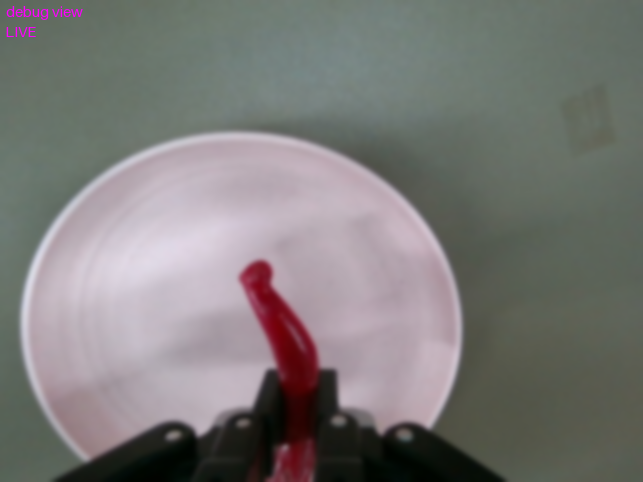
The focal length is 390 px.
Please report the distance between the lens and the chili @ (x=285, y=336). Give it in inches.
Its depth is about 5.6 inches.
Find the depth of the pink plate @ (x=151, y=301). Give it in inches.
The pink plate @ (x=151, y=301) sits about 7.6 inches away.
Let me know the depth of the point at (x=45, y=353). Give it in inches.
Looks like 7.0 inches.
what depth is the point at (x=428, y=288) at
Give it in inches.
I'd say 7.5 inches.
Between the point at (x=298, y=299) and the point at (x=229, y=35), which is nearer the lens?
The point at (x=229, y=35) is nearer.
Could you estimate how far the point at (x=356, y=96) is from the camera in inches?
Roughly 7.1 inches.
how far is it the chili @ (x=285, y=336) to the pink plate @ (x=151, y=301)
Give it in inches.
That's roughly 3.5 inches.
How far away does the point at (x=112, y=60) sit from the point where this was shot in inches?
6.7 inches from the camera.
